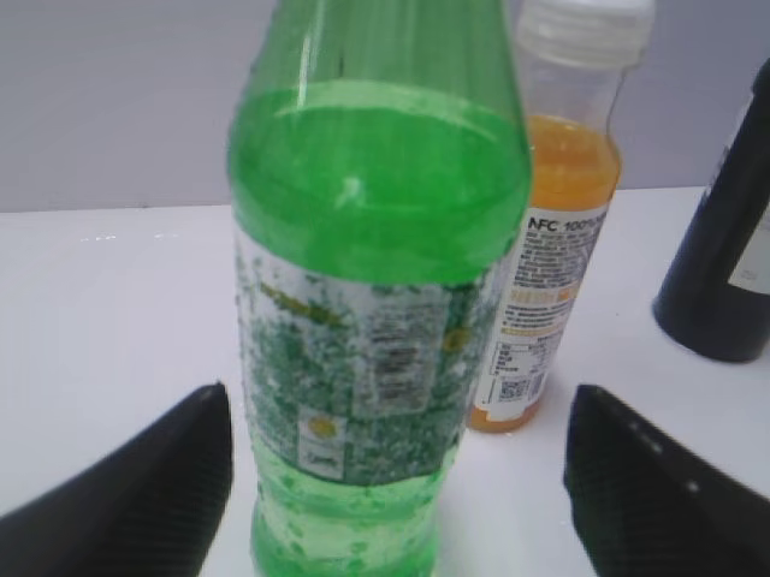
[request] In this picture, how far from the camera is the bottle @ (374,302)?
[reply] 104 millimeters
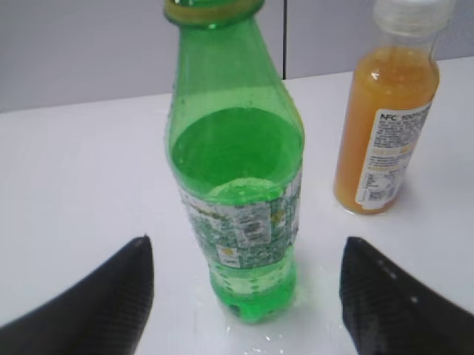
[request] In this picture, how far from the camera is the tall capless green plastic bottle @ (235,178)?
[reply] 148 millimeters
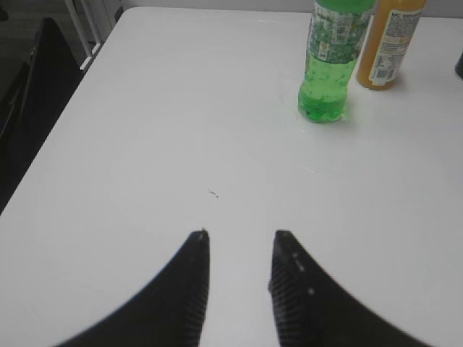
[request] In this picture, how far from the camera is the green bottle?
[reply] 388 millimeters
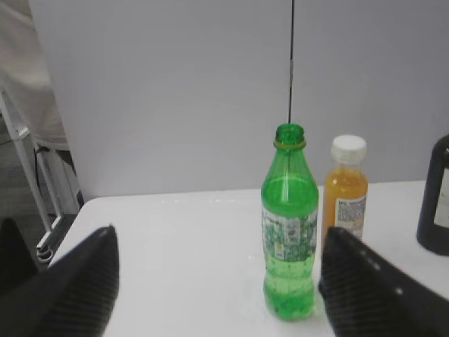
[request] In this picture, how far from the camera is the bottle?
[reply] 384 millimeters
